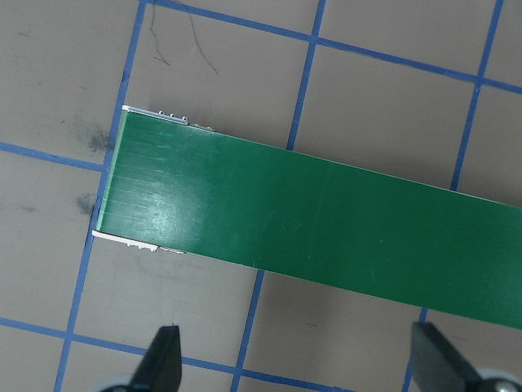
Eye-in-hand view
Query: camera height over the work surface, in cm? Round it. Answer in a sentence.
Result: The lens's height over the work surface is 53 cm.
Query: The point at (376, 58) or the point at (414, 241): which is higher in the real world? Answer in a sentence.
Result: The one that's higher is the point at (414, 241).
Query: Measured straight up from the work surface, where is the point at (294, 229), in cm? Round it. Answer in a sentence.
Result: Measured up from the work surface, the point at (294, 229) is at 7 cm.
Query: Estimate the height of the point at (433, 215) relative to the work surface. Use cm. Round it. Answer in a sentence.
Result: Measured up from the work surface, the point at (433, 215) is at 7 cm.
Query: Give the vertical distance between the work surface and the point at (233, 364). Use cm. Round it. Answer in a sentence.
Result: Measured up from the work surface, the point at (233, 364) is at 0 cm.
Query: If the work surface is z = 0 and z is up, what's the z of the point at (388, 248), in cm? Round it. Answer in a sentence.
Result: Measured up from the work surface, the point at (388, 248) is at 7 cm.
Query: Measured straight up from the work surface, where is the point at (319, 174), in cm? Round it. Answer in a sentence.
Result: Relative to the work surface, the height of the point at (319, 174) is 7 cm.
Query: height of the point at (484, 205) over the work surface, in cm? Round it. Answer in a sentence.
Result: The point at (484, 205) is 7 cm above the work surface.
